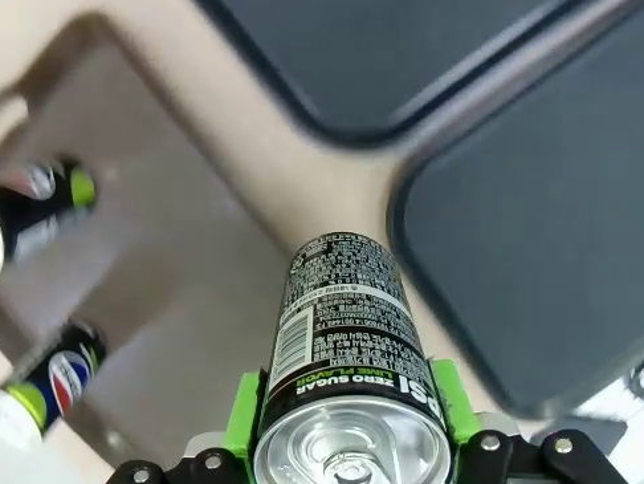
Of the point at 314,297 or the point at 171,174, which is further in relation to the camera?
the point at 171,174

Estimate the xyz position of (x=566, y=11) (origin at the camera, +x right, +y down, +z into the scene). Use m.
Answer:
(0.168, -0.158, 0.273)

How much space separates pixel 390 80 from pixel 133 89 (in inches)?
6.93

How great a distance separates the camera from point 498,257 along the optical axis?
33.4 centimetres

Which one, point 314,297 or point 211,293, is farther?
point 211,293

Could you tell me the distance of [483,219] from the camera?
32.5 centimetres

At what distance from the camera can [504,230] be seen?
32.7cm

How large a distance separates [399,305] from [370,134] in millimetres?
186

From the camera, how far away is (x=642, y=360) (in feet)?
1.154

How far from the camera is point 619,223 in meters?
0.319

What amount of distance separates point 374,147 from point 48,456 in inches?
18.75

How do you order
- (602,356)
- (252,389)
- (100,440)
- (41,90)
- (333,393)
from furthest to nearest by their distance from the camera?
(100,440), (602,356), (41,90), (252,389), (333,393)

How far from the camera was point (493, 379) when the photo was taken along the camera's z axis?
0.367 m

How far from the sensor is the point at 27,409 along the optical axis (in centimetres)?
26.6

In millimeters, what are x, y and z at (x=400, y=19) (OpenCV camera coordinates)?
(51, -143, 284)

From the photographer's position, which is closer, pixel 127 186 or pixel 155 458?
pixel 127 186

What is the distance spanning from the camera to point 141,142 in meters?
0.320

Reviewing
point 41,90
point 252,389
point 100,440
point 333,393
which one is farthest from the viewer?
point 100,440

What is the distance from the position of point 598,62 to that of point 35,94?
408mm

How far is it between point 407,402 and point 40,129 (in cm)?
34.2

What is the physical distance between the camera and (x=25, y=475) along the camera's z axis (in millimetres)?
464

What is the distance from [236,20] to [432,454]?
11.07 inches

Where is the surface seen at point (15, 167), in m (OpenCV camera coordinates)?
(-0.247, -0.061, 0.329)
